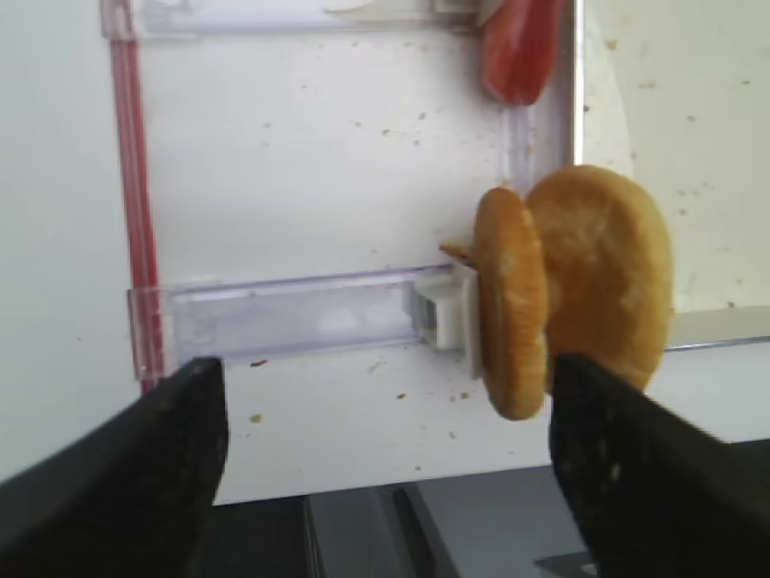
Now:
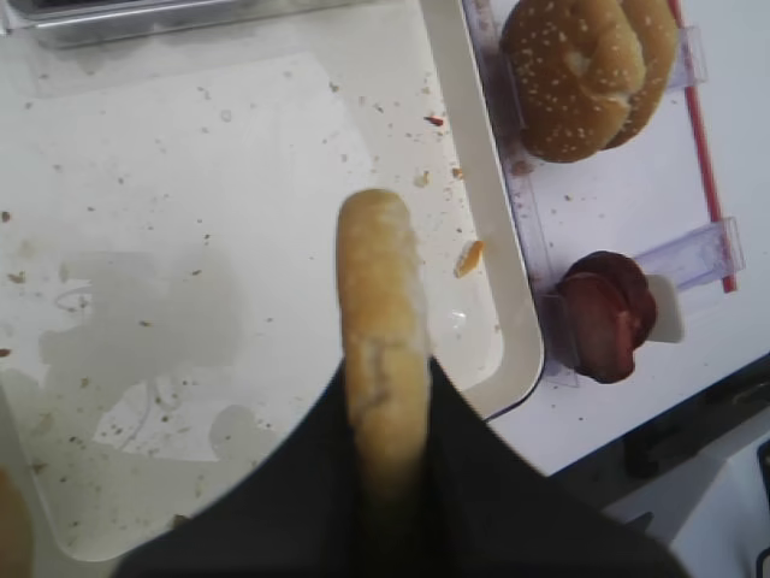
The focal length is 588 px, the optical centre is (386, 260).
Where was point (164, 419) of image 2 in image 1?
[677, 212]
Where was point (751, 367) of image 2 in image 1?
out of view
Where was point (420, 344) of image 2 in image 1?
moved
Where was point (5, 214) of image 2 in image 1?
out of view
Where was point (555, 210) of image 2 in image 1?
out of view
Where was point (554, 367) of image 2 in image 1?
out of view
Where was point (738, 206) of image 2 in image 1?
out of view
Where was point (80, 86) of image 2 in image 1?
out of view
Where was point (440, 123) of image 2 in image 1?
out of view
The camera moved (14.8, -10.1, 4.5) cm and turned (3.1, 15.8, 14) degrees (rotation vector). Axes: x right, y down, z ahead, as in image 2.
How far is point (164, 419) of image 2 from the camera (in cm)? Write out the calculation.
In image 1: (677, 212)
Lens distortion: small
With the camera's turn undone = (677, 212) rotated by (-3.1, -15.8, -14) degrees = (482, 203)
Parallax in x = 482 - 164 = 318 px
Pixels from centre = 482 - 386 = 96 px
Depth = (focal length · move right - pixels from centre · move ahead) / parallax = (588 · 14.8 - 96 · 4.5) / 318 = (8702.4 - 432) / 318 = 8270.4 / 318 = 26.0 cm
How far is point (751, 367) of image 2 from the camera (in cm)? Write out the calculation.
In image 1: out of view, so can't triangulate
Estimated depth ≈ 42.8 cm
